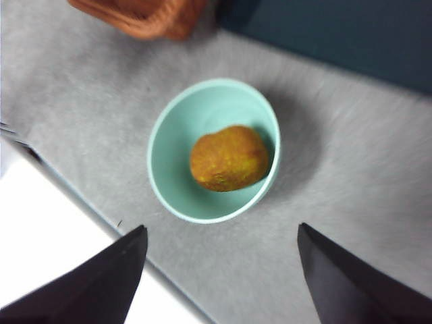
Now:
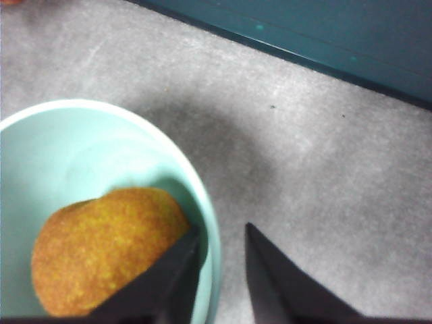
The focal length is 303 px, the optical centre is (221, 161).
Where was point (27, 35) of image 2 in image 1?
[186, 56]
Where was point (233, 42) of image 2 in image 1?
[299, 58]
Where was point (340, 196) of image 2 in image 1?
[354, 139]
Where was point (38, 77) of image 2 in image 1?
[190, 78]
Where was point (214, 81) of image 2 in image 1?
[286, 78]
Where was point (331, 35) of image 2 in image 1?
[355, 51]
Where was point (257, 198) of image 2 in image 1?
[306, 140]
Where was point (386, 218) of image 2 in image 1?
[380, 151]
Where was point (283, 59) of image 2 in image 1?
[327, 65]
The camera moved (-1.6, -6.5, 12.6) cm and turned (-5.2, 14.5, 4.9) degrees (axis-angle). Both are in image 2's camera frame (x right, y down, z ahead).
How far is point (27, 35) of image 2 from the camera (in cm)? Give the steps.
Match in image 1: (186, 56)
Lens distortion: small
Without the rotation = (186, 56) rotated by (5.2, -14.5, -4.9) degrees = (90, 23)
Parallax in x = 90 - 27 = 63 px
Pixels from centre = 90 - 221 = -131 px
Depth = (focal length × move right - pixels from centre × move ahead) / parallax = (303 × (-1.6) - (-131) × 12.6) / 63 = (-484.8 - (-1650.6)) / 63 = 1165.8 / 63 = 18.5 cm
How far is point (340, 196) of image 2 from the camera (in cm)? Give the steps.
Match in image 1: (354, 139)
Lens distortion: small
Without the rotation = (354, 139) rotated by (5.2, -14.5, -4.9) degrees = (268, 106)
Parallax in y = 106 - 196 = -90 px
Pixels from centre = 106 - 161 = -55 px
Depth = (focal length × move down - pixels from centre × move ahead) / parallax = (303 × (-6.5) - (-55) × 12.6) / (-90) = (-1969.5 - (-693)) / (-90) = -1276.5 / (-90) = 14.2 cm
